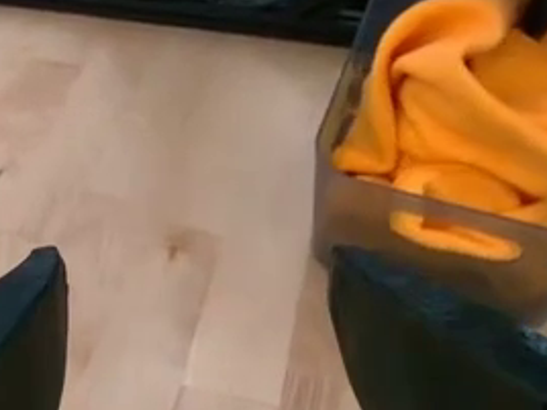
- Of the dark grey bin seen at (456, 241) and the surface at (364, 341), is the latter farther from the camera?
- No.
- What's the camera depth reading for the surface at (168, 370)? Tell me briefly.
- 32.6 centimetres or so.
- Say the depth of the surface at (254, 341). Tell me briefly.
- About 34.2 centimetres from the camera.
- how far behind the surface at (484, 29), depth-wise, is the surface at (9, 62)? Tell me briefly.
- Approximately 16.0 centimetres.
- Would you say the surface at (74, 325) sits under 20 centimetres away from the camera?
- No.
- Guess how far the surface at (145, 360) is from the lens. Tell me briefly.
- 32.7 centimetres or so.
